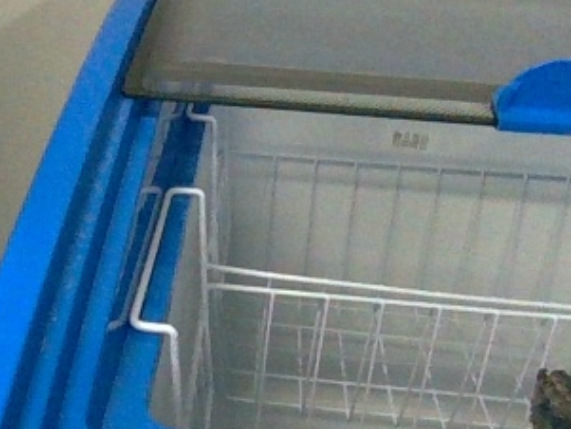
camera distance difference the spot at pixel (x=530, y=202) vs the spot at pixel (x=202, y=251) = 11.3 inches
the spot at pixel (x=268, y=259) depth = 31.4 inches
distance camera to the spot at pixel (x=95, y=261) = 12.8 inches
